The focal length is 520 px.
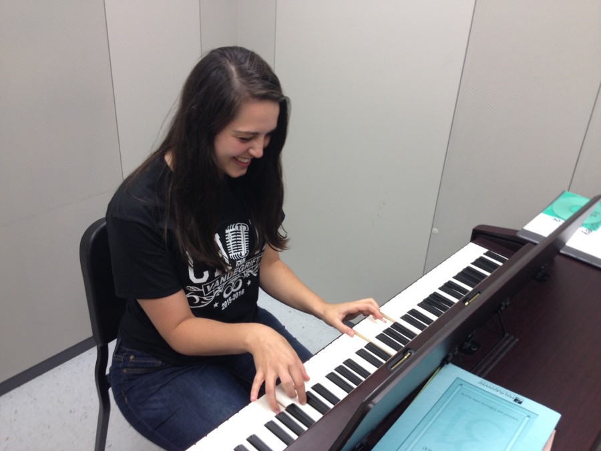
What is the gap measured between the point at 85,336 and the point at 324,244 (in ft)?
3.39

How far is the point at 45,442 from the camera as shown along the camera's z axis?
5.52 feet

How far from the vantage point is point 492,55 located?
1517 mm

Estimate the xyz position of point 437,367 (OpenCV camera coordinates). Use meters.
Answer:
(0.25, 0.25, 0.92)

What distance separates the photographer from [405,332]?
1146 mm

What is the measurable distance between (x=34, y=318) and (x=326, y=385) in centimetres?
130

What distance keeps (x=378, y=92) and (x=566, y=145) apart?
25.1 inches

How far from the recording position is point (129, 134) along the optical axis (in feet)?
6.25

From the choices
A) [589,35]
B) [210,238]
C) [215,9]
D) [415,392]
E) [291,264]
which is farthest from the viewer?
[291,264]

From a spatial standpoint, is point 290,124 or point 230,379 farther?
point 290,124

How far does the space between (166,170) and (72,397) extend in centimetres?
119

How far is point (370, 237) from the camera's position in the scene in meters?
2.04

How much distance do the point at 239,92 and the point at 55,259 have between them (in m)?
1.17

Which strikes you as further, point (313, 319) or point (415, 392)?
point (313, 319)

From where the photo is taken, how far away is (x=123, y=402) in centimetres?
116

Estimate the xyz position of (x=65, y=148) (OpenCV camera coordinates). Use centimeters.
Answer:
(-79, -26, 172)

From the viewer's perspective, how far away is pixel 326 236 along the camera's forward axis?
2.20 metres

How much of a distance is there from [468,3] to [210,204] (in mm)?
1005

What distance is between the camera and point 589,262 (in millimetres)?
1313

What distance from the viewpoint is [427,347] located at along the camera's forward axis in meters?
0.74

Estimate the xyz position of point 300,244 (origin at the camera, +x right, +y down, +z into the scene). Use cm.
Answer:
(0, 8, 232)

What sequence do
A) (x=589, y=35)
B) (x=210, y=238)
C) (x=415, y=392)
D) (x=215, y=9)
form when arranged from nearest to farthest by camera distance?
(x=415, y=392) < (x=210, y=238) < (x=589, y=35) < (x=215, y=9)

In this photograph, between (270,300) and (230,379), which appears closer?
(230,379)
